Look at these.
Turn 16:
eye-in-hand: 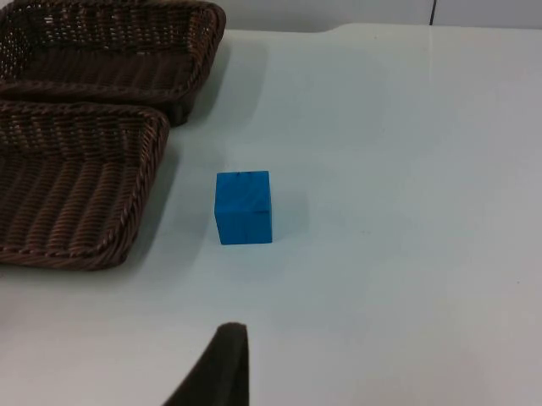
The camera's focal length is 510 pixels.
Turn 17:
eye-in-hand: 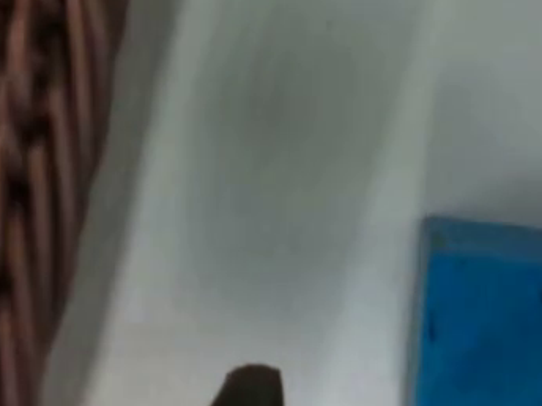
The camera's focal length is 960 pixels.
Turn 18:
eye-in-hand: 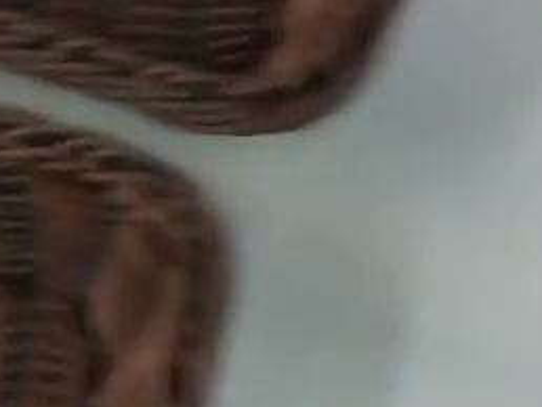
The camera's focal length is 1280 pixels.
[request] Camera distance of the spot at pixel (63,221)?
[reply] The z-distance from the camera to the spot at pixel (63,221) is 32.9 cm.
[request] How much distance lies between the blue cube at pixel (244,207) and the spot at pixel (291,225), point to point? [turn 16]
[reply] The straight-line distance between the blue cube at pixel (244,207) and the spot at pixel (291,225) is 6.5 cm.
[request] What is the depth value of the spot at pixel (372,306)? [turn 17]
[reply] The spot at pixel (372,306) is at a depth of 19.7 cm.
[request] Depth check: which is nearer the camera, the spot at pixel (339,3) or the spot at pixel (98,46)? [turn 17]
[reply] Comparing how far the spot at pixel (339,3) and the spot at pixel (98,46) are from the camera, the nearer is the spot at pixel (98,46).
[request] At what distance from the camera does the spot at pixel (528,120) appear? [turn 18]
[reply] The spot at pixel (528,120) is at a depth of 38.7 cm.
